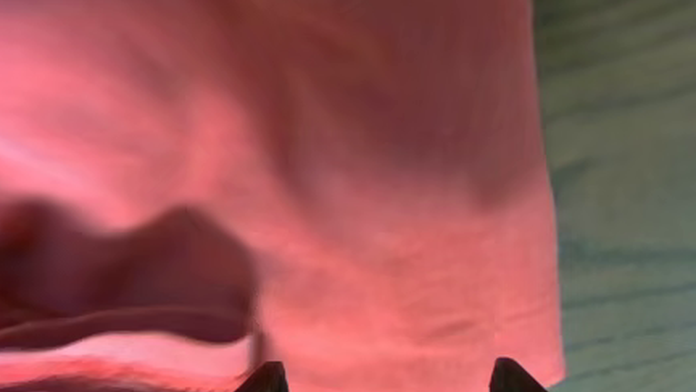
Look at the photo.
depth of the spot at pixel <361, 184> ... 15.9 cm
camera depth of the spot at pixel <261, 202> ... 15.7 cm
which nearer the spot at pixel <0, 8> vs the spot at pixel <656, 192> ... the spot at pixel <0, 8>
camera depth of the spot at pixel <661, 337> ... 19.5 cm
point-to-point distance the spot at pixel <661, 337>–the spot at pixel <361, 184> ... 13.8 cm
